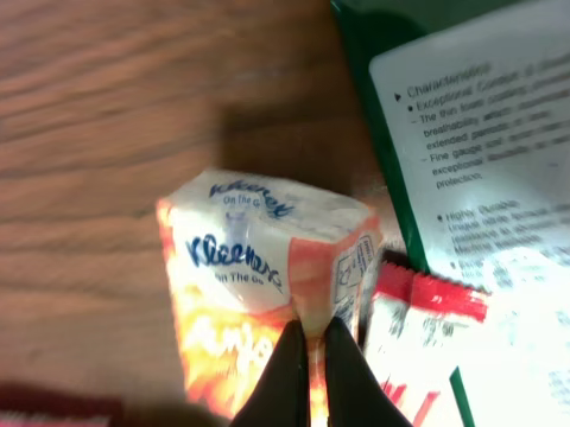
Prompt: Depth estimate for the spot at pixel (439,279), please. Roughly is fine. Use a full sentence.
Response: The scene depth at the spot at pixel (439,279) is 11 centimeters.

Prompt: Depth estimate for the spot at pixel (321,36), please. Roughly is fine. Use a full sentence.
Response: The scene depth at the spot at pixel (321,36) is 11 centimeters.

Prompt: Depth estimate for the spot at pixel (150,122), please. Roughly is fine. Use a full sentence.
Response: The scene depth at the spot at pixel (150,122) is 13 centimeters.

